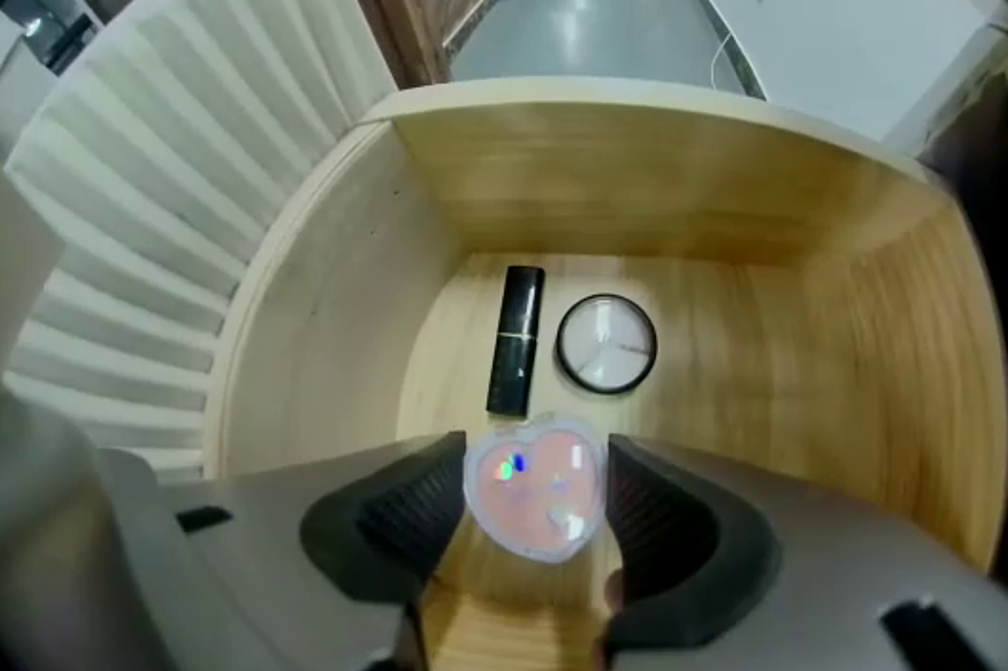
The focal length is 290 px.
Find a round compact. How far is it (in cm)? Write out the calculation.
Position in the image: (607, 343)
Opposite edges: (556, 344), (655, 344)
Span in pixels = 655 − 556 = 99 px
True span ≈ 5.1 cm
Depth = focal length × true span ÷ span in pixels = 290 × 5.1 ÷ 99 = 14.9 cm
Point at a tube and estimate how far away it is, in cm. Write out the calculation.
Position in the image: (516, 337)
Opposite edges: (506, 414), (526, 267)
Span in pixels = √((526 − 506)² + (414 − 267)²) = 148 px
True span ≈ 7.8 cm
Depth = focal length × true span ÷ span in pixels = 290 × 7.8 ÷ 148 = 15.3 cm
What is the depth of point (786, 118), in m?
0.072
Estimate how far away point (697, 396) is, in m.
0.140
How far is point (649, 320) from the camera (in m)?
0.142
